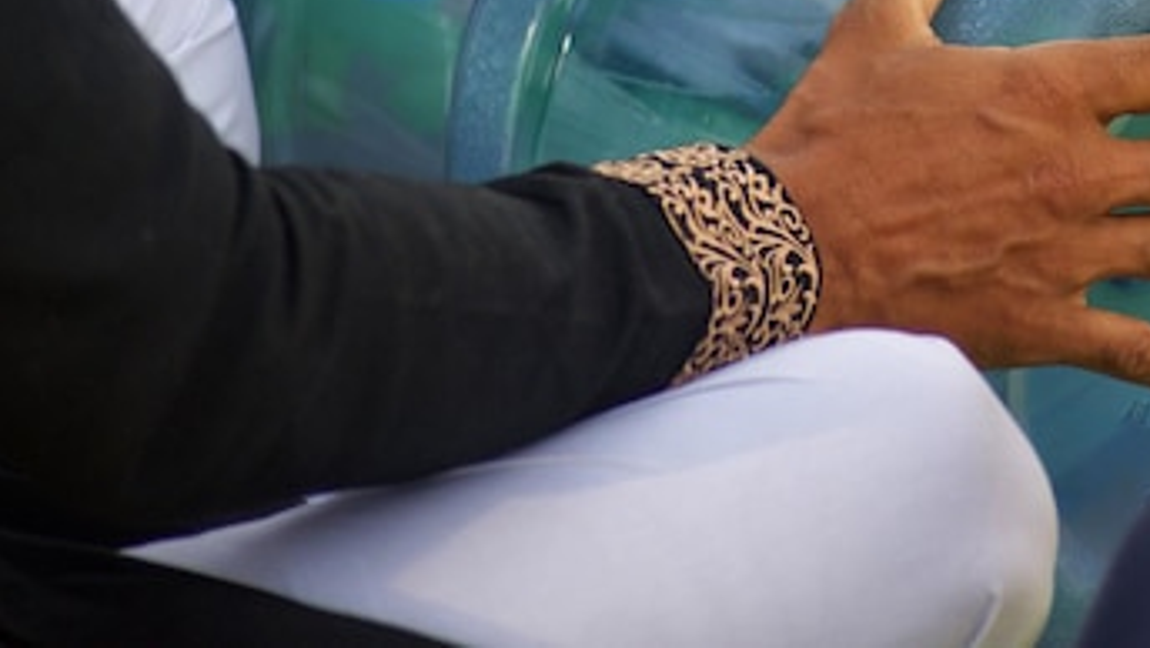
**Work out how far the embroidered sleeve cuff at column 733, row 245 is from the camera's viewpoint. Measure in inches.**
50.1

